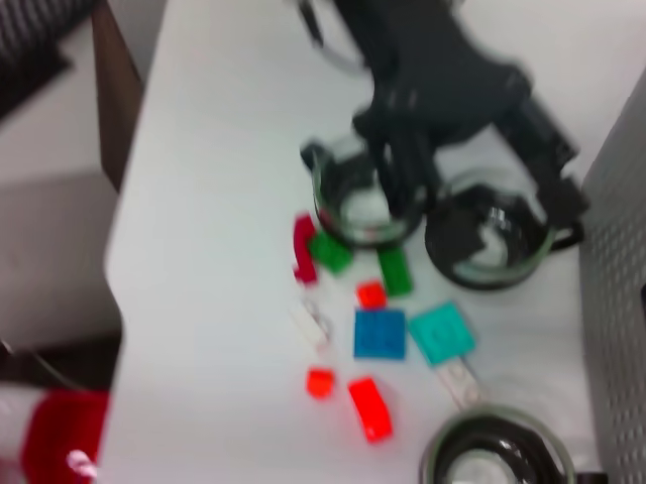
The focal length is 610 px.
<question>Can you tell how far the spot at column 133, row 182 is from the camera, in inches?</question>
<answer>17.7</answer>
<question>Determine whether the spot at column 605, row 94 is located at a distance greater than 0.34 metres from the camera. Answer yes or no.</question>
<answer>yes</answer>
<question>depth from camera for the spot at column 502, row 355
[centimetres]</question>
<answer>38.2</answer>
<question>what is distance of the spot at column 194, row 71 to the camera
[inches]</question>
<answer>19.6</answer>
